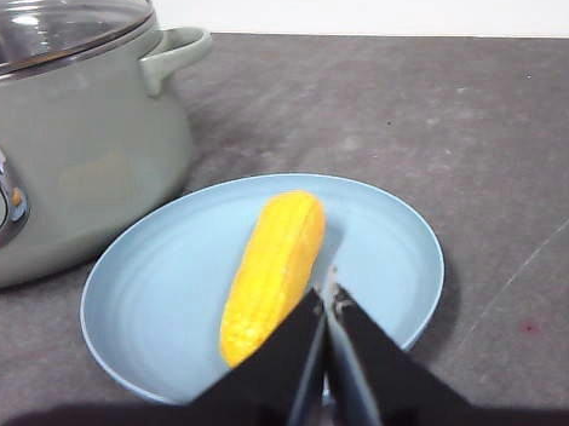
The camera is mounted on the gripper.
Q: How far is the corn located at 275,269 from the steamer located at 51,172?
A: That's roughly 13.8 cm.
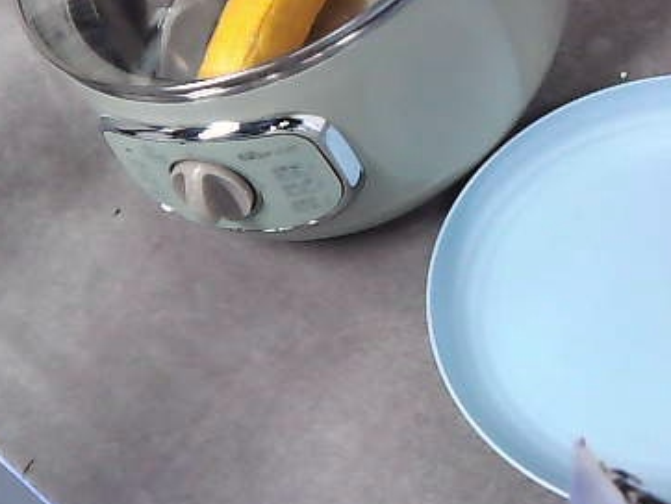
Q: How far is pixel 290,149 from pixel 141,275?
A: That's roughly 16.8 cm.
